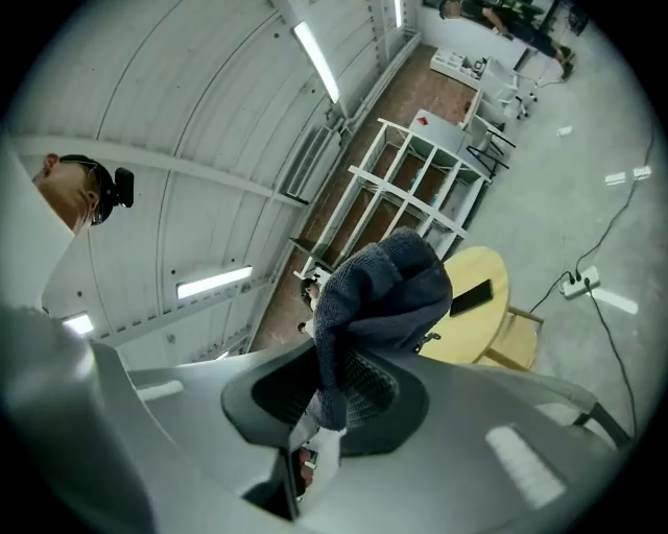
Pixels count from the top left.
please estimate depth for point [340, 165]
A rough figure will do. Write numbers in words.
Two hundred seventy-five centimetres

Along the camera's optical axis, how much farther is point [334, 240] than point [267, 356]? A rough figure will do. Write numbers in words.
Two hundred ninety-three centimetres

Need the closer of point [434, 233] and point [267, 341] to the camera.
Point [434, 233]

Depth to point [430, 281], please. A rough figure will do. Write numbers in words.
Ten centimetres

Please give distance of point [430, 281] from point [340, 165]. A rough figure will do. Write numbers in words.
Three hundred twenty-four centimetres

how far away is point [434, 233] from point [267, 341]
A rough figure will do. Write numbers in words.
Four hundred eighty-six centimetres

